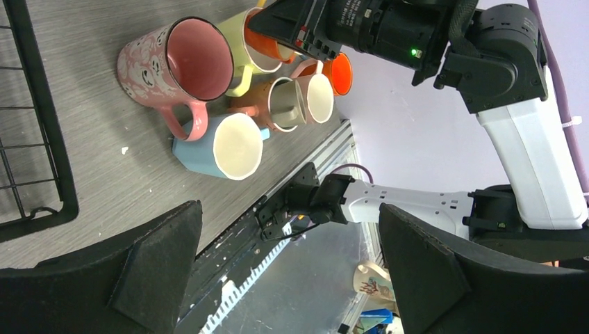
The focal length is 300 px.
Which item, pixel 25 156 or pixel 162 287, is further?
pixel 25 156

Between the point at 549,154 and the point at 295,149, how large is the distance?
0.44 meters

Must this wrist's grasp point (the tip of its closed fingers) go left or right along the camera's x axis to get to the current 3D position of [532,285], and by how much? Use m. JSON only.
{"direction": "right", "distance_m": 0.045}

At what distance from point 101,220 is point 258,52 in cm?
28.6

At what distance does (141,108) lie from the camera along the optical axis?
0.39 metres

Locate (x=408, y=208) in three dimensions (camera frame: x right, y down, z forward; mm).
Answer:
(173, 59, 452)

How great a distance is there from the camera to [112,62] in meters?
0.35

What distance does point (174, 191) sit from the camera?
0.43 m

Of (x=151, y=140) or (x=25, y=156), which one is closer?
(x=25, y=156)

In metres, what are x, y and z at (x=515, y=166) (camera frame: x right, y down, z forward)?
(0.227, -0.002, 0.305)

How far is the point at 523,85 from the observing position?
242 millimetres

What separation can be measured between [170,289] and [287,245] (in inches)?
21.51

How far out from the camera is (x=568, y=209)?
309mm

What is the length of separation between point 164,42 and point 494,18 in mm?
295

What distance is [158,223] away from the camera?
0.349 feet

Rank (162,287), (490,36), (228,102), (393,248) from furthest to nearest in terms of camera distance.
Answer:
(228,102) > (490,36) > (393,248) > (162,287)

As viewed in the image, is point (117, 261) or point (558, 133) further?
point (558, 133)

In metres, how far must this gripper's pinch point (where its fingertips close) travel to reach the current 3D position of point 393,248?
0.05

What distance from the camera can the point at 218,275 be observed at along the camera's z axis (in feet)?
1.64

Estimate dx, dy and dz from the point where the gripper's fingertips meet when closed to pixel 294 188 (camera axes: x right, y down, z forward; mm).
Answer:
(2, 23, 463)

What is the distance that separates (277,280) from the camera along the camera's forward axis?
623mm

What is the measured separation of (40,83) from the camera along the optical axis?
0.26 meters

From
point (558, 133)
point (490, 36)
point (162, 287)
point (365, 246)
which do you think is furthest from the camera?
point (365, 246)

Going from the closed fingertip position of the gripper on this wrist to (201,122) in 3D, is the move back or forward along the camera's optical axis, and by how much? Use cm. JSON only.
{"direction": "forward", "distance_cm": 18.2}

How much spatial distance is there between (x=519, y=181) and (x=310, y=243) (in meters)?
0.47

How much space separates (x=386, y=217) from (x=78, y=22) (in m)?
0.39

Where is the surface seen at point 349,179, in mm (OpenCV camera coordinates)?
(99, 18, 539)
